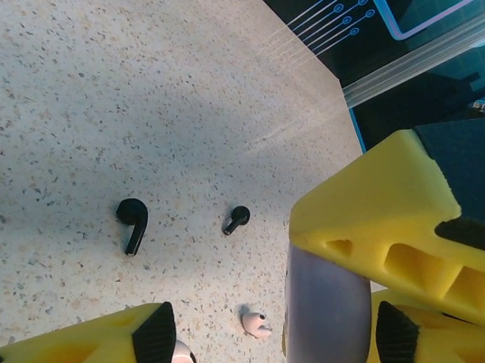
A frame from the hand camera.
From the viewpoint of someone looking back toward the camera, is the black earbuds located at column 134, row 211 on their right or left? -> right
Viewed upside down, would the pink earbuds located at column 253, row 322 look lower in the photo than the black earbuds located at column 134, row 211? -> no
Suppose the photo is turned upside down. Does the black earbuds located at column 134, row 211 end up nearer the bottom than the pink earbuds located at column 253, row 322? -> yes
Numbering them 1 and 2 from the right in this photo, which gets number 1, the black earbuds located at column 134, row 211 or the pink earbuds located at column 253, row 322? -> the pink earbuds
